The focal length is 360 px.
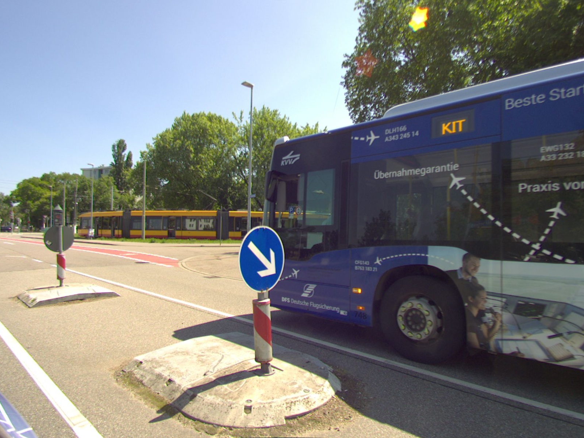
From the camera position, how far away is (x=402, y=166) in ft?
14.1

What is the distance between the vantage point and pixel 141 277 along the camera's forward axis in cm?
1120

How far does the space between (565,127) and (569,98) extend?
24 centimetres

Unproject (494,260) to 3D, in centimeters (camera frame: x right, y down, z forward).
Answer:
(195, 38, 356)

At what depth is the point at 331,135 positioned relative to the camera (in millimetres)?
4969

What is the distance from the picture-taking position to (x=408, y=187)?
4.23 m

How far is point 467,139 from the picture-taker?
150 inches

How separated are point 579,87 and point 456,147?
109cm

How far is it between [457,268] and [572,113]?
1667mm

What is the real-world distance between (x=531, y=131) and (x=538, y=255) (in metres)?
1.12

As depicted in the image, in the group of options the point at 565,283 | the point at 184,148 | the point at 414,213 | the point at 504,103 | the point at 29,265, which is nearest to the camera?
the point at 565,283

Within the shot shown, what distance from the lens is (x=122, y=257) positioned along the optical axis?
18.5 meters

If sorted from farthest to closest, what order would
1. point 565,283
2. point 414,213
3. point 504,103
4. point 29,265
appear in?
point 29,265 → point 414,213 → point 504,103 → point 565,283

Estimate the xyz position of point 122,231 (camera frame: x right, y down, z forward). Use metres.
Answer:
(-19.21, 1.40, 40.78)

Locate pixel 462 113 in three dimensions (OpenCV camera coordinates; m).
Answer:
(1.79, -1.08, 3.88)

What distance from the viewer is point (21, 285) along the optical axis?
9.22m

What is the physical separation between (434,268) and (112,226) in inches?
1773

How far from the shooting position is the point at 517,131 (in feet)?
11.5

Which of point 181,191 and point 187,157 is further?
point 181,191

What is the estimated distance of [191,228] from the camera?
1634 inches

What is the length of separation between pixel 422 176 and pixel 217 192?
49.1 metres

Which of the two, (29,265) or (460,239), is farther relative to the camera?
(29,265)

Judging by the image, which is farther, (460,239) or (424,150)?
(424,150)
